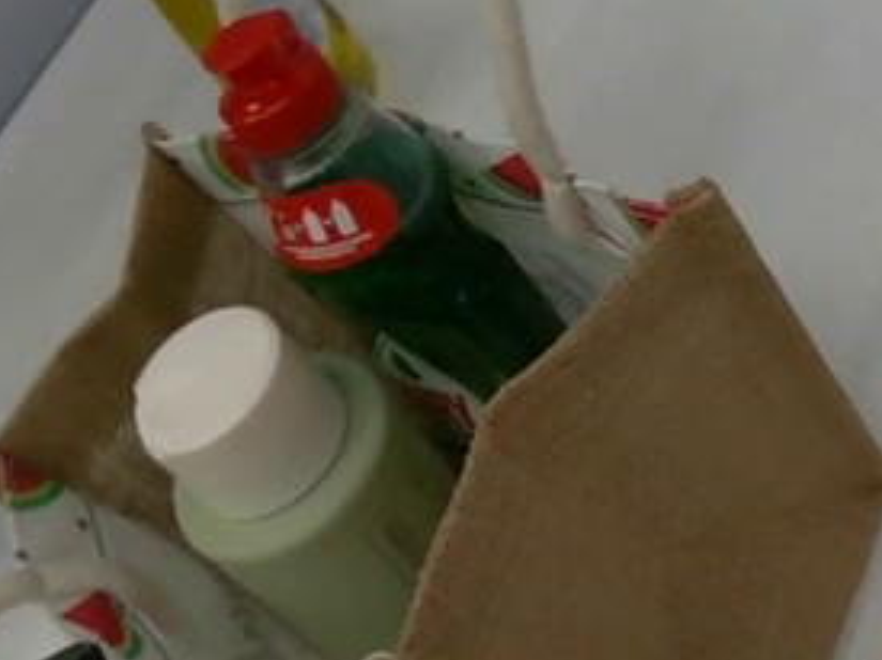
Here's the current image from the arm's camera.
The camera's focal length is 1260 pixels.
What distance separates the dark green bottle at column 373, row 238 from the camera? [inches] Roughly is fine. 13 inches
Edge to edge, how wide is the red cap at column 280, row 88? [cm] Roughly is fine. 3 centimetres
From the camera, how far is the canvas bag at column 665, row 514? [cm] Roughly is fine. 32 centimetres
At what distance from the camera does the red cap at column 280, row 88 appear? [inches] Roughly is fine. 12 inches
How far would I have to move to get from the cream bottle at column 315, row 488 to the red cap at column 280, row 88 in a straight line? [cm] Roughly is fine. 10 centimetres
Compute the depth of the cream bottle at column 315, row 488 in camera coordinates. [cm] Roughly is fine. 33 centimetres
